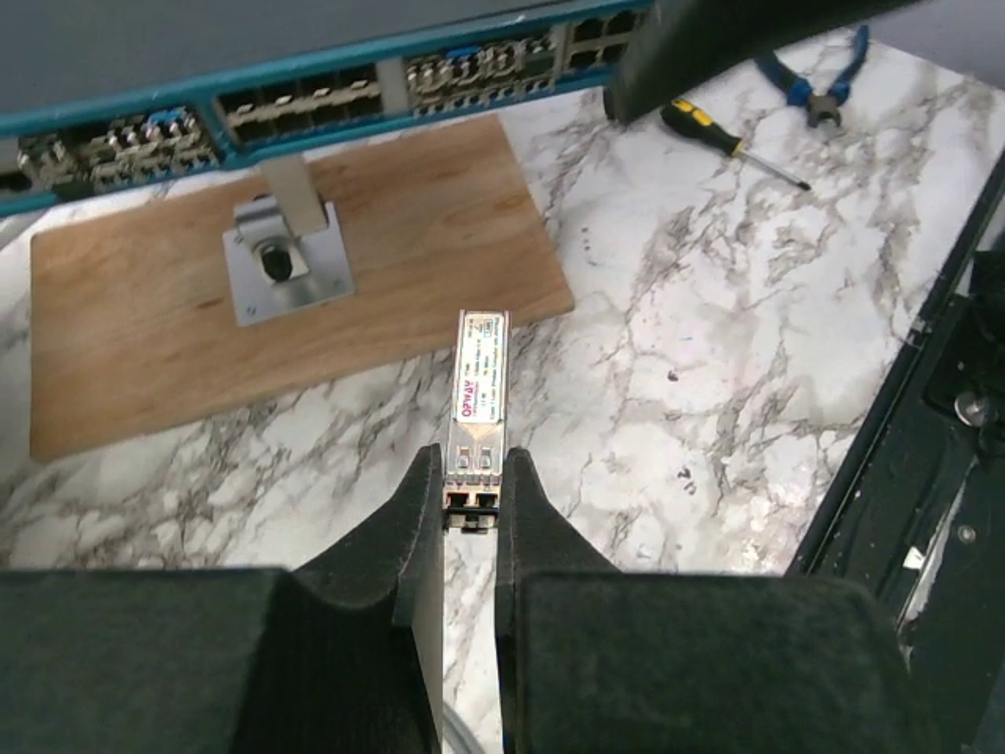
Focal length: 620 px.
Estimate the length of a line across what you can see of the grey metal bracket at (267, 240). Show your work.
Actual span ≈ 10.0 cm
Endpoints: (225, 251), (338, 222)
Span in pixels = √((338 - 225)² + (251 - 222)²) = 117 px
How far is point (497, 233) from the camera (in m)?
0.533
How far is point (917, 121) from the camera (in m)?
0.587
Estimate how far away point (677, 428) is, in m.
0.474
